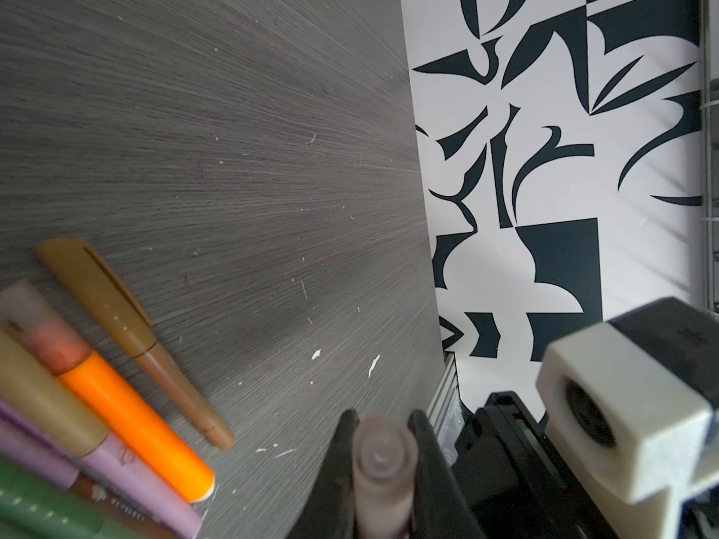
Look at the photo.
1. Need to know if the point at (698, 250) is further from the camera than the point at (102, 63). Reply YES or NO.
YES.
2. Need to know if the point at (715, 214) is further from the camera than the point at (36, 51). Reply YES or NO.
YES.
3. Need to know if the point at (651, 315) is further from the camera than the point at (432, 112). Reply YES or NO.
NO.
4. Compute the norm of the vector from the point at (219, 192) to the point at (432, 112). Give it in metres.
Approx. 0.534 m.
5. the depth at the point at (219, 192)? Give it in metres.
Approx. 0.203 m.
